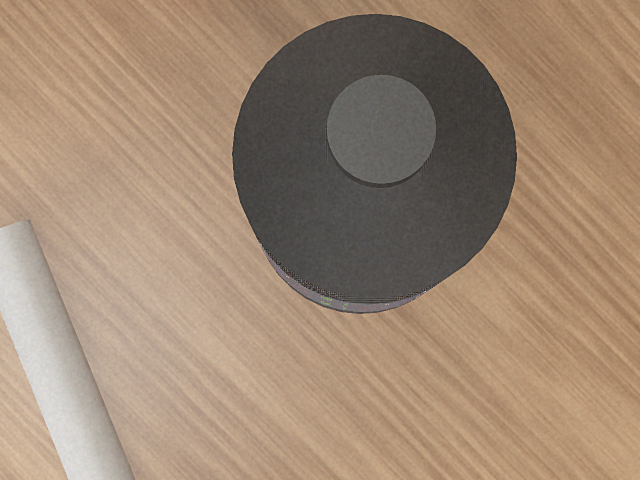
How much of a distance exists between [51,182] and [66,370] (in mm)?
81

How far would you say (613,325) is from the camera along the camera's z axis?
930 mm

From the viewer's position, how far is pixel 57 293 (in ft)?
2.999

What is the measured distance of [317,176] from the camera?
65.5 centimetres

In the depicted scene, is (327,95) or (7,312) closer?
(327,95)

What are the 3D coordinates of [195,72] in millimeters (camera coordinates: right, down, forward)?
(-51, -69, 935)

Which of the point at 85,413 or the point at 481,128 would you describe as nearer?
the point at 481,128

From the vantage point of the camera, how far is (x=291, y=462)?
36.48 inches

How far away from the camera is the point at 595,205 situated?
0.932 m

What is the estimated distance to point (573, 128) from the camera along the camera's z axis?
93.4 cm

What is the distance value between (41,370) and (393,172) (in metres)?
0.320

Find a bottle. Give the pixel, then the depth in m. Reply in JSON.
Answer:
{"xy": [373, 160], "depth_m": 0.621}

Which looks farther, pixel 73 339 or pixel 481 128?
pixel 73 339

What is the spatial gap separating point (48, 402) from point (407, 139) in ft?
1.069

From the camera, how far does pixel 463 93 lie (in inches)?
26.61

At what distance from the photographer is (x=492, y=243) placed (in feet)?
3.056

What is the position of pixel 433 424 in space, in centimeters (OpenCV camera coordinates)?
(4.6, 7.5, 92.7)

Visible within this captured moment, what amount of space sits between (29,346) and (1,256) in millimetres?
38
